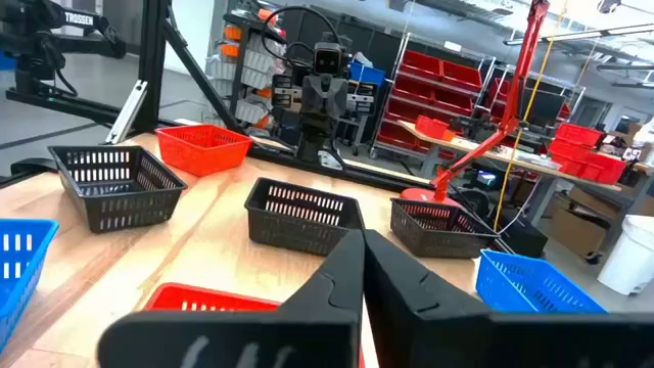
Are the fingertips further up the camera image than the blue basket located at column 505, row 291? Yes.
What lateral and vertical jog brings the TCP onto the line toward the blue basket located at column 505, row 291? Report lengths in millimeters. 198 mm right, then 196 mm down.
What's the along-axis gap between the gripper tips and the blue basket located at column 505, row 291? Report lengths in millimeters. 226 mm.
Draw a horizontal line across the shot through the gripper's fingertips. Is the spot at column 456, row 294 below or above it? Below.
